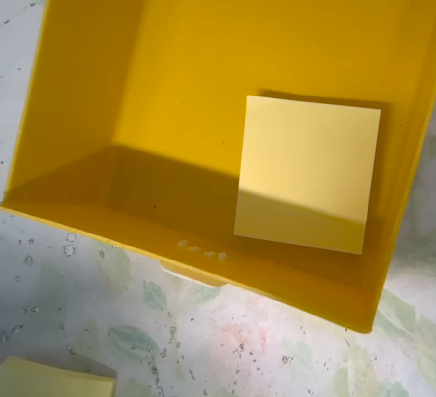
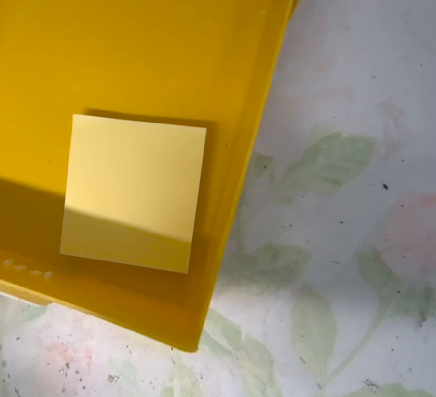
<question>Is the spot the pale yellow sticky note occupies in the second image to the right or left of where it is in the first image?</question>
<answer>left</answer>
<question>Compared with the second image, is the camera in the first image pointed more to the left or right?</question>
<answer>left</answer>
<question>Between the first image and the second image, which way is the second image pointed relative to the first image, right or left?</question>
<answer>right</answer>
